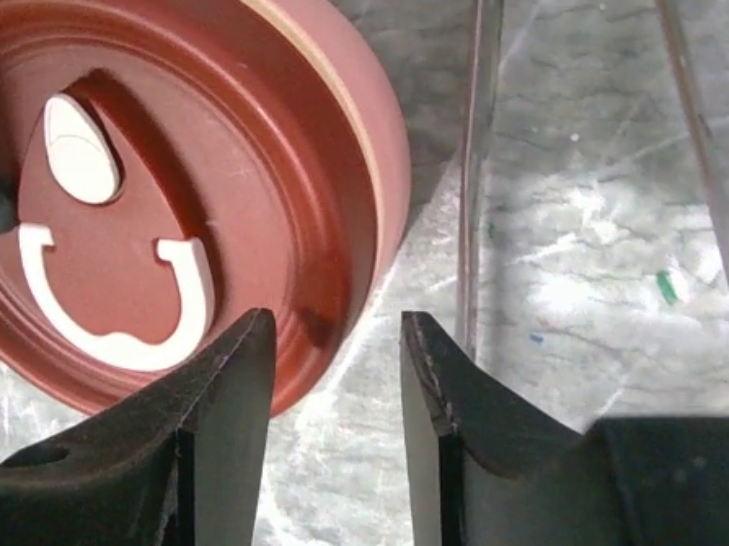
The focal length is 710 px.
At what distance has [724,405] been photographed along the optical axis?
20.2 centimetres

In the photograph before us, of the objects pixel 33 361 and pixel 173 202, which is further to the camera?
pixel 33 361

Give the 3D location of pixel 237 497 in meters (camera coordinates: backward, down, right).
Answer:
(-0.117, 0.036, -0.021)

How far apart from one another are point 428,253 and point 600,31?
0.077 m

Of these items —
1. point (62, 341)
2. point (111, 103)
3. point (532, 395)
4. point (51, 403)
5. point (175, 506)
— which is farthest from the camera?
point (51, 403)

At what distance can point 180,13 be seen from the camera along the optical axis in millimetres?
129

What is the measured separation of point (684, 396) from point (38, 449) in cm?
18.0

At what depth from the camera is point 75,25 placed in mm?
133

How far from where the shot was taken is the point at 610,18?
0.167 meters

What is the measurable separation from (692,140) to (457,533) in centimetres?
13.7

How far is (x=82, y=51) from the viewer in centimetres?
13.7

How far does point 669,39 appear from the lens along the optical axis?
165 millimetres

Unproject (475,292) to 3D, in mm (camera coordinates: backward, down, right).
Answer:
(-210, 6, 33)

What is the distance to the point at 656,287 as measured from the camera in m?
0.193

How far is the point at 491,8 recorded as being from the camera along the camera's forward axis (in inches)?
6.84

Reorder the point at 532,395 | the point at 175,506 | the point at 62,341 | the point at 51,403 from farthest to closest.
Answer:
the point at 51,403, the point at 532,395, the point at 62,341, the point at 175,506

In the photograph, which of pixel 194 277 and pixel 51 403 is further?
pixel 51 403

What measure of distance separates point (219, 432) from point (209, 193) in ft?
0.194

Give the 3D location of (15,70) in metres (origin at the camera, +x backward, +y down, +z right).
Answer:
(-0.143, -0.042, -0.072)

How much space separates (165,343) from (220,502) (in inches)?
2.66

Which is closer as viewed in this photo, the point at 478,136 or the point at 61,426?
the point at 478,136

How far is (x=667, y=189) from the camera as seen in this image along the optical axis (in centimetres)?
18.1

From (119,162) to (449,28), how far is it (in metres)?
0.090
